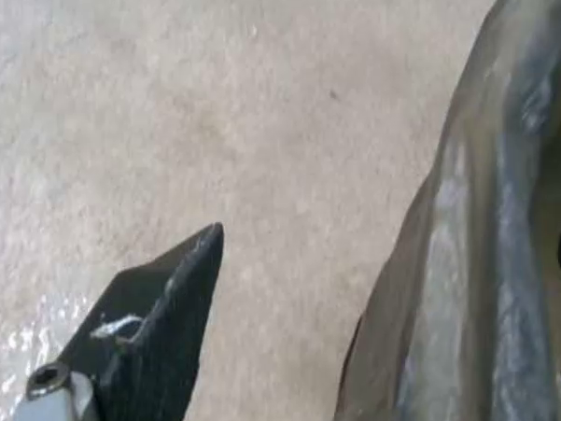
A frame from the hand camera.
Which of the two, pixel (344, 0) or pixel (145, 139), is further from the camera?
Pixel (344, 0)
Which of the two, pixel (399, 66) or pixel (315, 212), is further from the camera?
Pixel (399, 66)
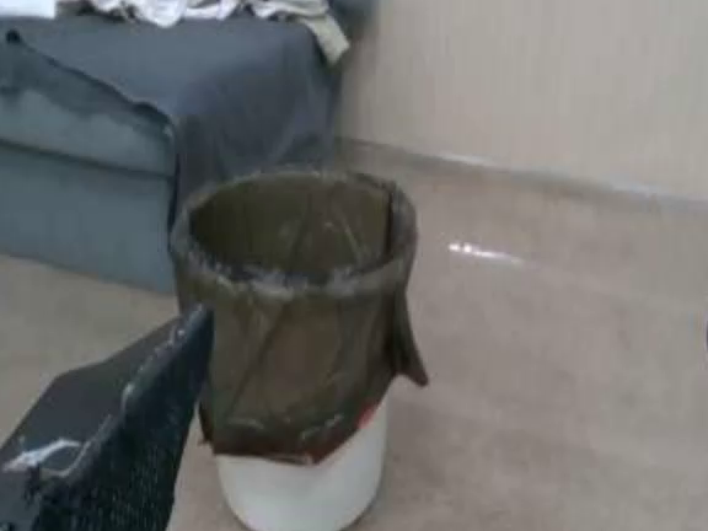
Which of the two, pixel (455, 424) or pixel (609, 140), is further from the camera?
Pixel (609, 140)
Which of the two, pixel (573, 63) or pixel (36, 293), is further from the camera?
Pixel (573, 63)
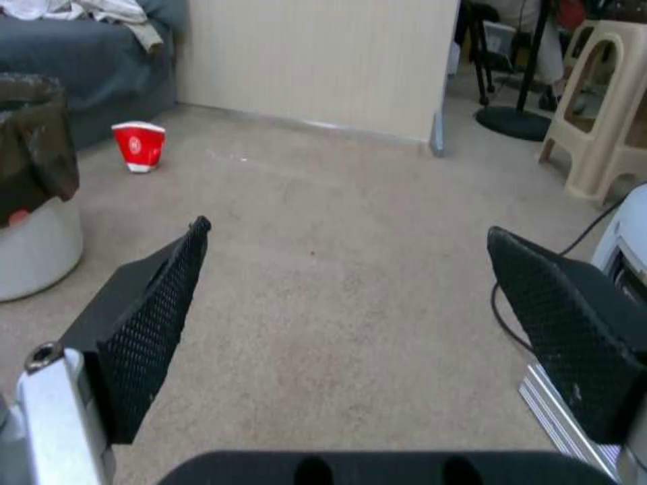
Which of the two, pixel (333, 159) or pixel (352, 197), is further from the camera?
Pixel (333, 159)
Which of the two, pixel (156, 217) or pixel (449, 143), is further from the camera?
Pixel (449, 143)
